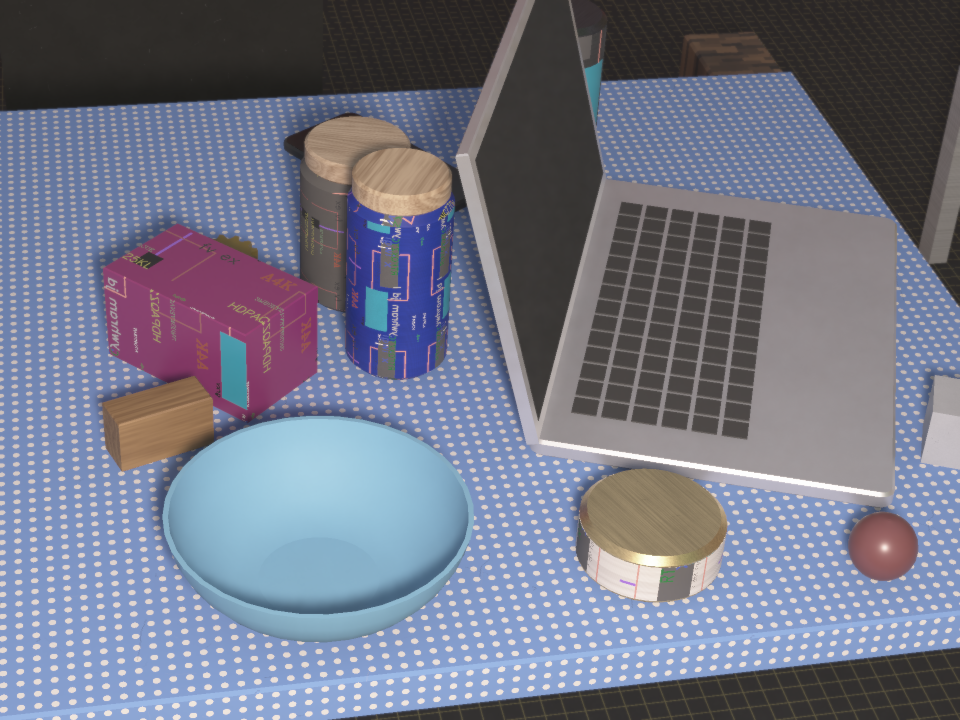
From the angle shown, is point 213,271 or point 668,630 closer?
point 668,630

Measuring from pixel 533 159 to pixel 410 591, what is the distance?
307 mm

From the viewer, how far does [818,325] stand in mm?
1292

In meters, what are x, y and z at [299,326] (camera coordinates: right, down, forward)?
(-0.114, -0.021, 1.198)

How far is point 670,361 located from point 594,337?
0.176ft

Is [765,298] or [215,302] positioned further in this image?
[765,298]

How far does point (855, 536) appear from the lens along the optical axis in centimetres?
109.1

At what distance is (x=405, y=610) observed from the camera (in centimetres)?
99.9

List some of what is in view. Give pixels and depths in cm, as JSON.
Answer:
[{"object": "ball", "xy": [883, 546], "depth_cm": 107.8}, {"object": "jar", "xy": [398, 263], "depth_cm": 117.6}]

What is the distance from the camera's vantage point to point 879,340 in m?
1.282

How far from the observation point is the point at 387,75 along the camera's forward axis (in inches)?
138.33

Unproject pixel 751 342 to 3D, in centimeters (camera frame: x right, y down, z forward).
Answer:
(18.1, -1.2, 127.0)

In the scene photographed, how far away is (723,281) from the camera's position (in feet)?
4.358

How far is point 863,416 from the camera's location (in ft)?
3.975

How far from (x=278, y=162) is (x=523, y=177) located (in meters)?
0.327

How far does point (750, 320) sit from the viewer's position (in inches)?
50.89

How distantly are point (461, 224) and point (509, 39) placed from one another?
23.5 cm

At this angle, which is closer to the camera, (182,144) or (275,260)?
(275,260)
